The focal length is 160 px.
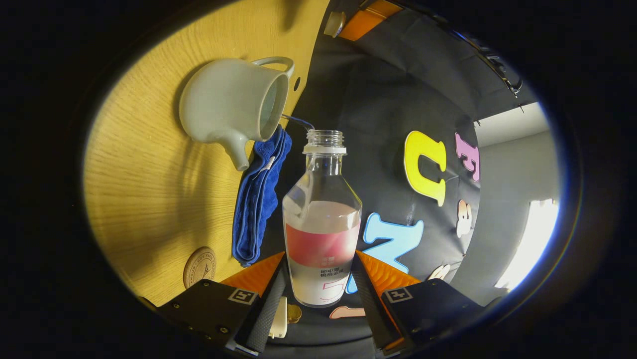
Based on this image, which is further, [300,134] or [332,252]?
[300,134]

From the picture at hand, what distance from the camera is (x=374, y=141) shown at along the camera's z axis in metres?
0.568

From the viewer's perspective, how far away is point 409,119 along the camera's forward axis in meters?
0.621

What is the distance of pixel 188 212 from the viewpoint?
0.146 metres

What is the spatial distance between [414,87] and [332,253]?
1058 mm

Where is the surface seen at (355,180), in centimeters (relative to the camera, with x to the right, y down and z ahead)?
(12.4, -1.1, 53.8)

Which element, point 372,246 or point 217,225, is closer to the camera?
point 217,225

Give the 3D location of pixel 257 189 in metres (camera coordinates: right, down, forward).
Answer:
(-0.121, 0.012, 0.294)

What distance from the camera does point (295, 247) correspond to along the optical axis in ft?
0.343

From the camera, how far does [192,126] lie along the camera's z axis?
3.57 inches

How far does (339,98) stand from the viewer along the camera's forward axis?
1.898 feet

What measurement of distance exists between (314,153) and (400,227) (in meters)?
0.598

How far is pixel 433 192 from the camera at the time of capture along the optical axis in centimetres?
60.7

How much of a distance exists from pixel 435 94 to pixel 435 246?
103.8 centimetres

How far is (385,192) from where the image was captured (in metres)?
0.556

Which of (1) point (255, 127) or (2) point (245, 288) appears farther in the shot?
(1) point (255, 127)

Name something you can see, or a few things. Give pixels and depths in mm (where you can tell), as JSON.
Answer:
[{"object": "teapot", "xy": [234, 107], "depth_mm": 88}, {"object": "clear water bottle", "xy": [322, 224]}]

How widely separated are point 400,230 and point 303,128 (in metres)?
0.572
